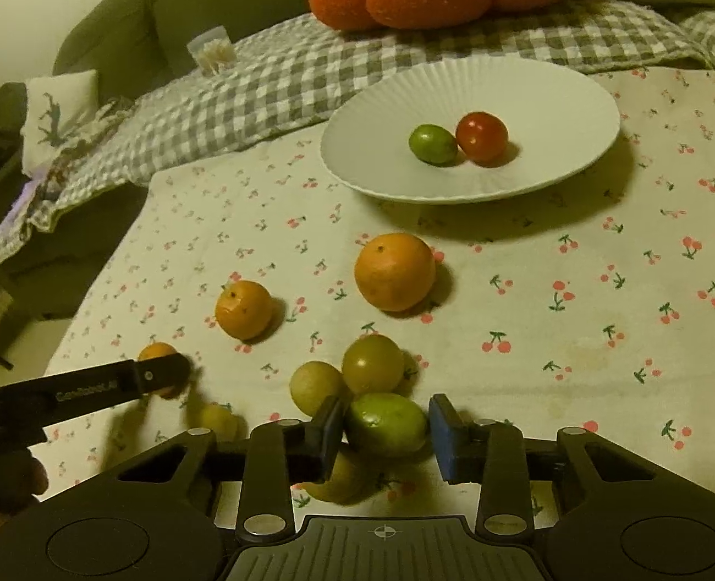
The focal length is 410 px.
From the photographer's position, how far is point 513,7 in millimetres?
315

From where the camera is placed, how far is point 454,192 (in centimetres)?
22.9

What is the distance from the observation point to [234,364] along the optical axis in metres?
0.236

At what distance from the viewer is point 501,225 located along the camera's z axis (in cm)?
22.3

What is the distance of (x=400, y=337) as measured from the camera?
0.202m

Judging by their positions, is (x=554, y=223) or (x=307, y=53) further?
(x=307, y=53)

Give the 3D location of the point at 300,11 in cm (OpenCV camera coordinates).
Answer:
(-13.9, -62.6, 76.2)

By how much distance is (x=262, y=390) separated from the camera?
21.5 cm

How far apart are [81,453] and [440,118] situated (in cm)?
38.0

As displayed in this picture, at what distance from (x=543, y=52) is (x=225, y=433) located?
0.397 metres

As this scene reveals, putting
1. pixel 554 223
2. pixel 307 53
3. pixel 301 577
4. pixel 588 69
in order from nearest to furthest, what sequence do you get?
pixel 301 577
pixel 554 223
pixel 588 69
pixel 307 53

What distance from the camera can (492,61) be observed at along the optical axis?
30.1 cm

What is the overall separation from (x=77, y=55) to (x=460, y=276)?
4.720ft

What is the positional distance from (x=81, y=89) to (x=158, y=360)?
3.873 feet

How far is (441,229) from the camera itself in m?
0.238

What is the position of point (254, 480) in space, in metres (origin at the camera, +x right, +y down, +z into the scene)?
(-0.020, 0.036, 0.070)

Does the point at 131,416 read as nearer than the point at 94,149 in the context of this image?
Yes
